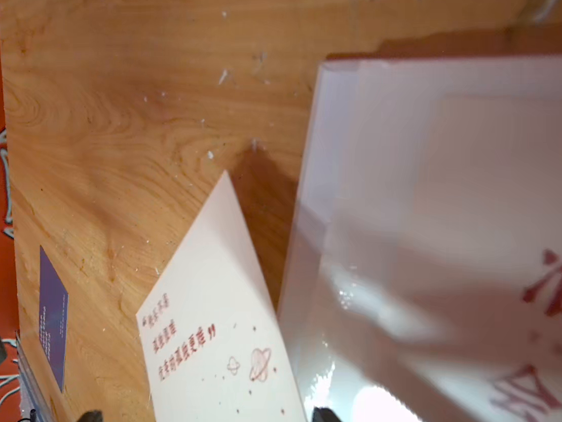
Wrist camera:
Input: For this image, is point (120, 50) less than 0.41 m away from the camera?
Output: Yep.
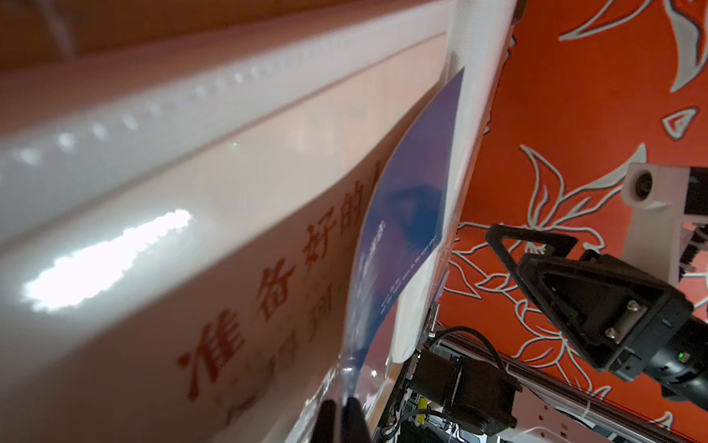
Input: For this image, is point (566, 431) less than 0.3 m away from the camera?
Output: Nope.
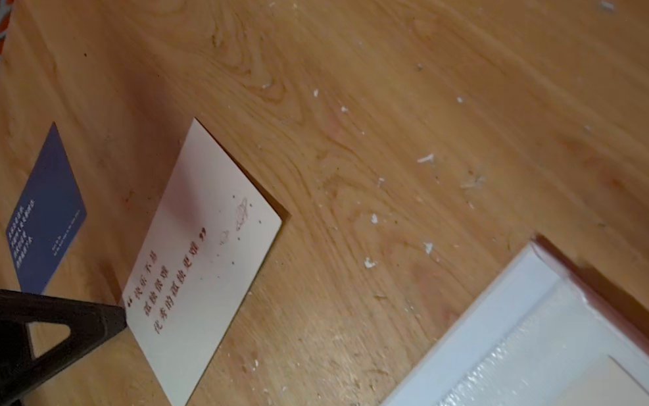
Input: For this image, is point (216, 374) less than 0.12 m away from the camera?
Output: Nope.
